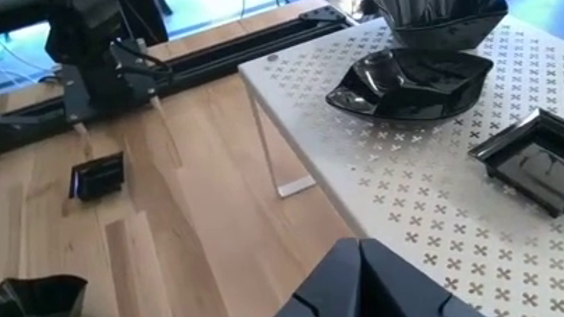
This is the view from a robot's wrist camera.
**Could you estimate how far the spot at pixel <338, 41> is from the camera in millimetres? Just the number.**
401

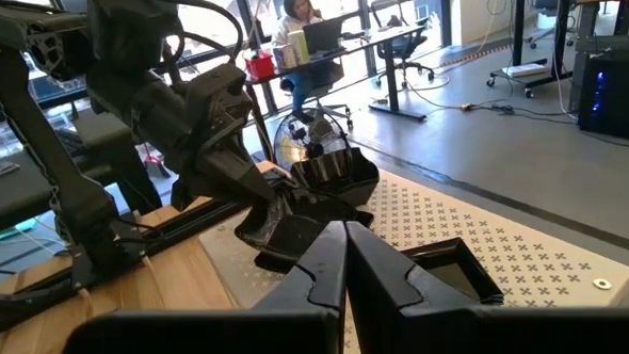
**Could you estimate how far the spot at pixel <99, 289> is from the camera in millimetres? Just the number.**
595

